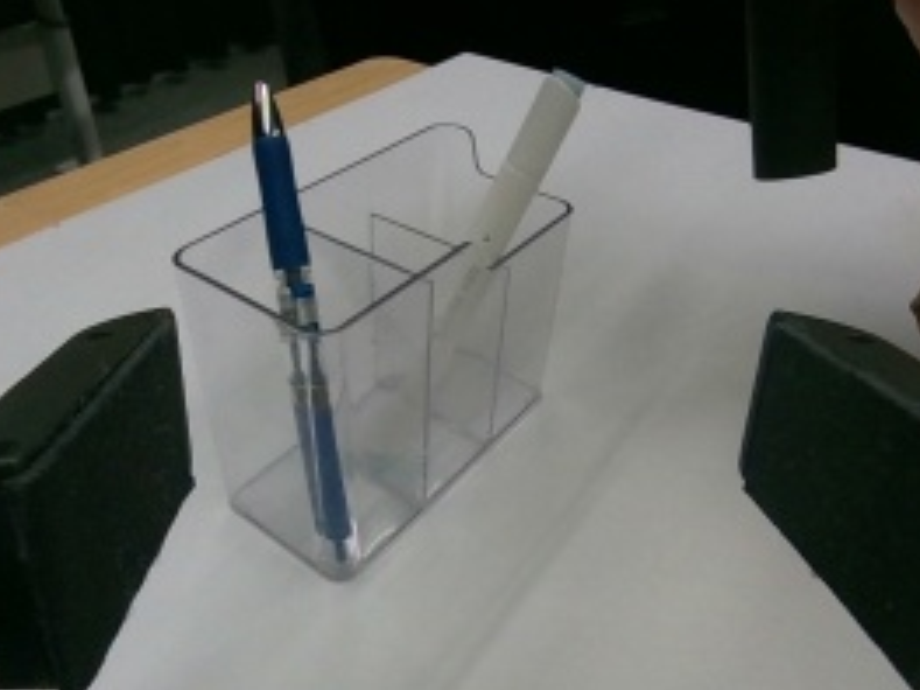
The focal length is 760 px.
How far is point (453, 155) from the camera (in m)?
0.286
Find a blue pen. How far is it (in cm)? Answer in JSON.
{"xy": [271, 145], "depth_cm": 22.1}
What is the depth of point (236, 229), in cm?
22.7
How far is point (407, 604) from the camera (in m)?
0.245
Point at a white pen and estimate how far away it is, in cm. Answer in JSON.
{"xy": [554, 106], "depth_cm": 21.4}
